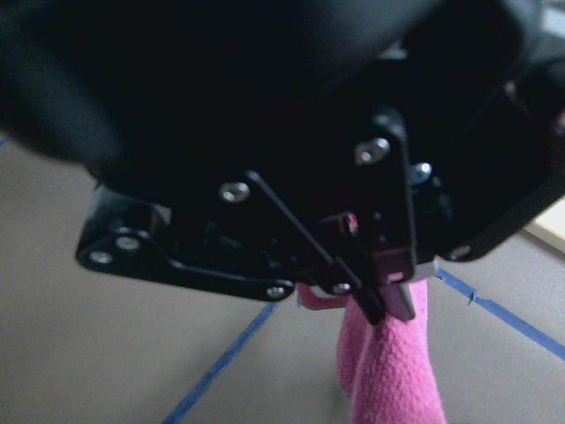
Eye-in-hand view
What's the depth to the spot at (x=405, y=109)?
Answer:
7.2 cm
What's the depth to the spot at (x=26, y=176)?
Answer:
46.4 cm
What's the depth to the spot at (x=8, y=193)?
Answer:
45.3 cm
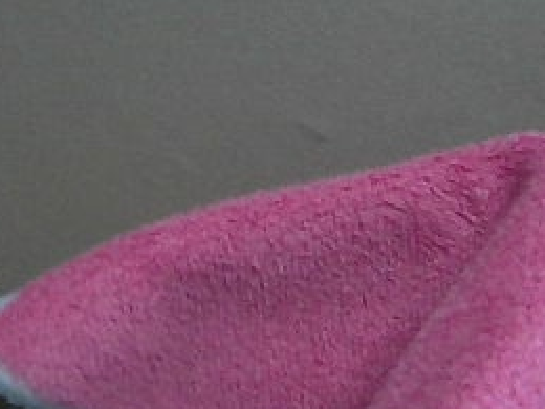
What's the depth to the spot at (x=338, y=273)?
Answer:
20.9 cm
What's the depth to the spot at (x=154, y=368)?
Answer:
21.7 cm
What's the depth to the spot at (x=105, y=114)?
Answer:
22.2 cm
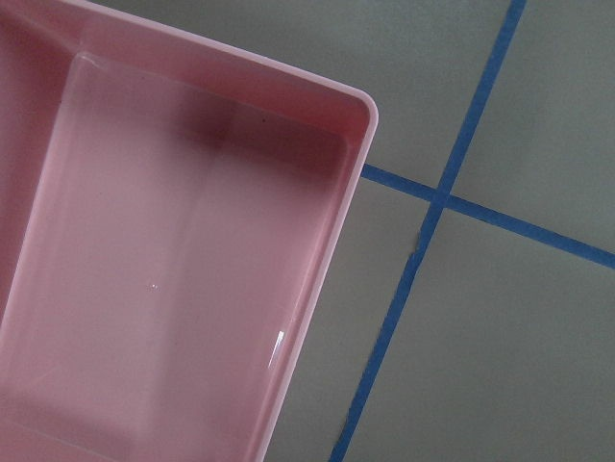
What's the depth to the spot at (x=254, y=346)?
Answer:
34.6 cm
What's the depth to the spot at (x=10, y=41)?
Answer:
28.5 cm
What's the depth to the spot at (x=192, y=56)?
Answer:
26.3 cm
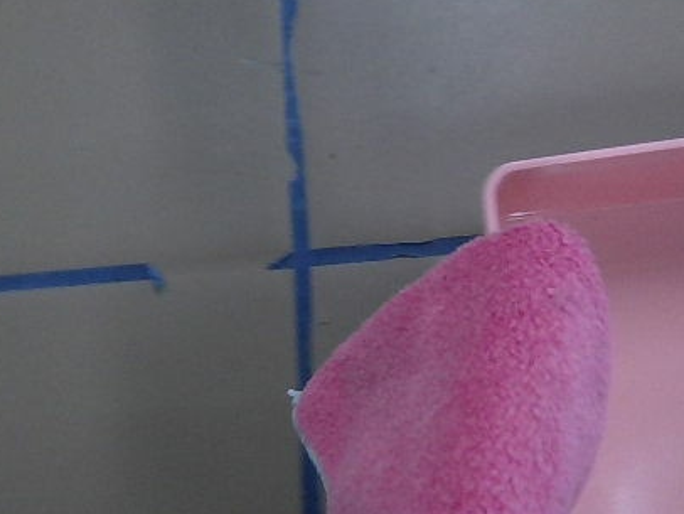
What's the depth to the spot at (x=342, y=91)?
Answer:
45.2 cm
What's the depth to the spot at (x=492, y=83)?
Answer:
44.3 cm
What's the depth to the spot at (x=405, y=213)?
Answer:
44.1 cm
